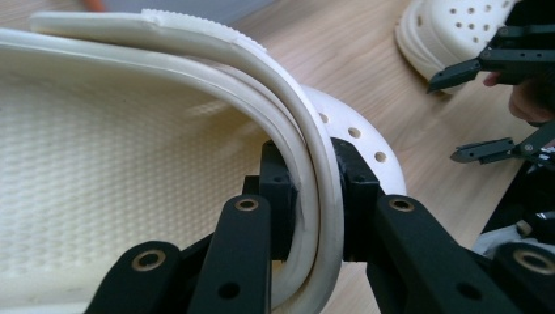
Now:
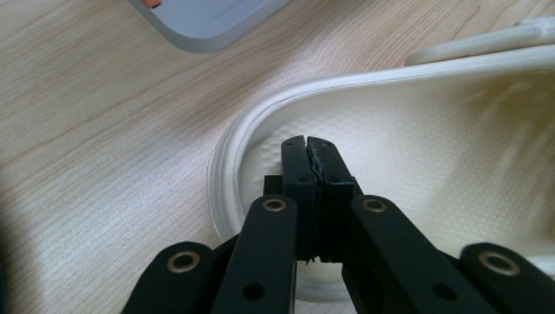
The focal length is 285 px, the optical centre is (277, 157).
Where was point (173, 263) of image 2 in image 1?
on the gripper
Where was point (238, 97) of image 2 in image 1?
hidden
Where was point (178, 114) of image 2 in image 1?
hidden
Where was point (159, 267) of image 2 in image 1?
on the gripper
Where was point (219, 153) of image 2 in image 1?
hidden
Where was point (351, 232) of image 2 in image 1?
on the gripper
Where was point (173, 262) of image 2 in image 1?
on the gripper
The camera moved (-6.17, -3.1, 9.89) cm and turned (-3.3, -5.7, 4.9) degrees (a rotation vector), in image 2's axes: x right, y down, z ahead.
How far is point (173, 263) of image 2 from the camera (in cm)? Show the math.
Same point in image 1: it moves with the camera, so can't triangulate
Estimated depth ≈ 5.9 cm
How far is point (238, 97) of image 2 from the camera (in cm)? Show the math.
Same point in image 1: hidden, so can't triangulate
Estimated depth ≈ 14.8 cm
